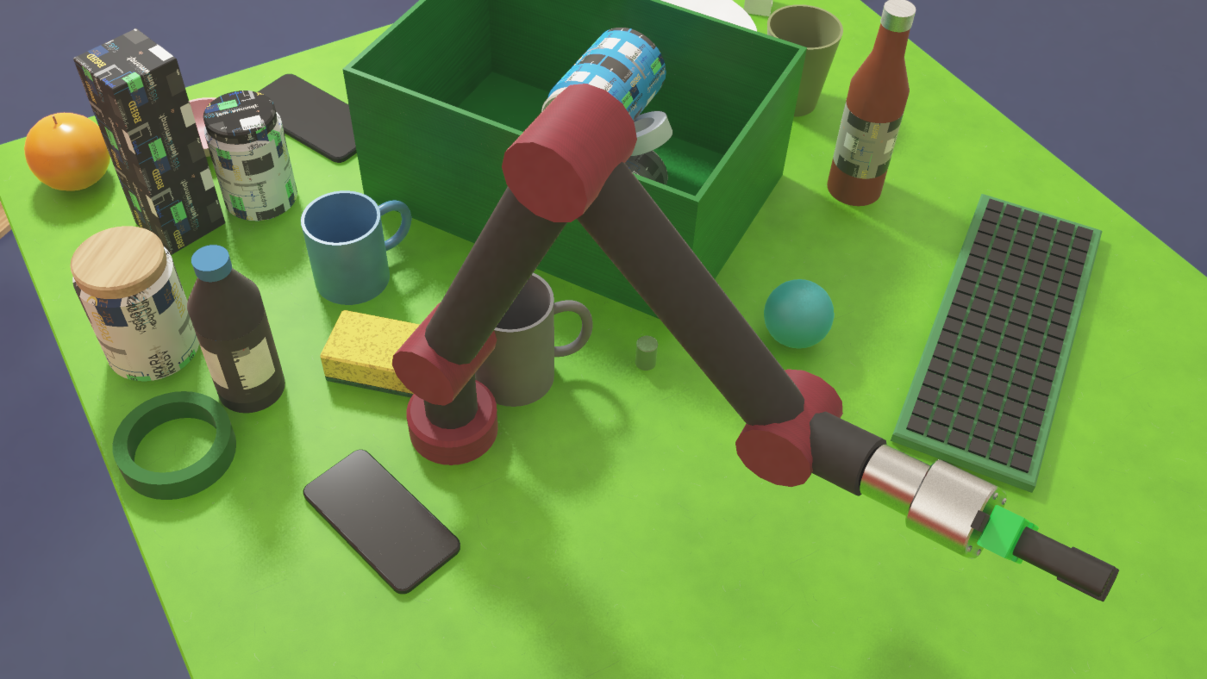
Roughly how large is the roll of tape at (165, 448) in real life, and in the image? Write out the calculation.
Real span ≈ 9.8 cm
Edges: (118, 465), (231, 425)
Span in the image = √((231 − 118)² + (465 − 425)²) = 120 px
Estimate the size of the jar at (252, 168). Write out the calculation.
Real span ≈ 13.3 cm
Edges: (233, 91), (265, 219)
Span in the image = √((265 − 233)² + (219 − 91)²) = 132 px
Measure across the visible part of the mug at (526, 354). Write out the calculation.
Real span ≈ 11.4 cm
Edges: (495, 400), (564, 301)
Span in the image = √((564 − 495)² + (400 − 301)²) = 121 px
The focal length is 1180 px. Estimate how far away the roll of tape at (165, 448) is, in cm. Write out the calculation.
Distance = focal length × real span ÷ span in the image = 1180 × 9.8 ÷ 120 = 96.4 cm
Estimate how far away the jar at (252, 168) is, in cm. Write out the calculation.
Distance = focal length × real span ÷ span in the image = 1180 × 13.3 ÷ 132 = 118.9 cm
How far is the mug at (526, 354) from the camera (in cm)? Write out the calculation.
Distance = focal length × real span ÷ span in the image = 1180 × 11.4 ÷ 121 = 111.2 cm
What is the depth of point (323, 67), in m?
1.418
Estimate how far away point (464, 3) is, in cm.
129.6
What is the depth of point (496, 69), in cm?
141.1
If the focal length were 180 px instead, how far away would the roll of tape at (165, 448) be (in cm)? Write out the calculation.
Distance = focal length × real span ÷ span in the image = 180 × 9.8 ÷ 120 = 14.7 cm
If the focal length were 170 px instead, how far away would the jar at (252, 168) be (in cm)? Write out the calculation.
Distance = focal length × real span ÷ span in the image = 170 × 13.3 ÷ 132 = 17.1 cm
